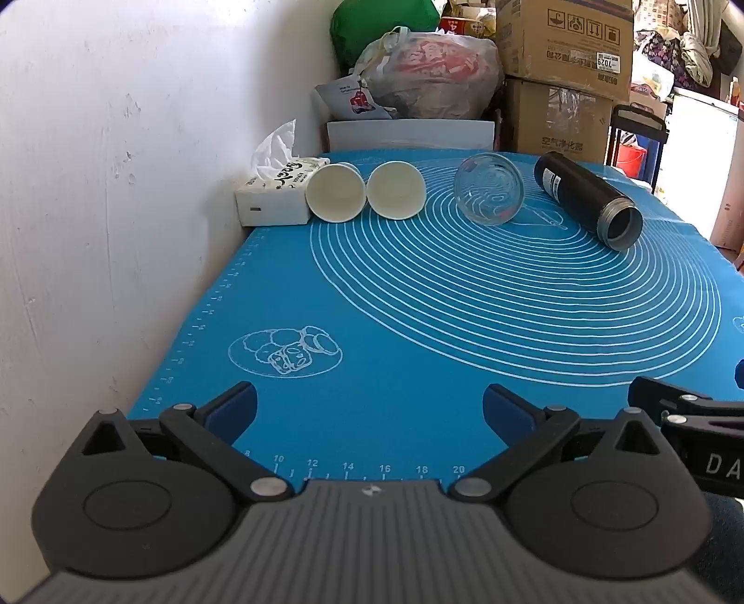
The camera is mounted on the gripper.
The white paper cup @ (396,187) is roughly 68 mm across.
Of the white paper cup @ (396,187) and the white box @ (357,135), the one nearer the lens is the white paper cup.
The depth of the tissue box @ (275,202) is 387 mm.
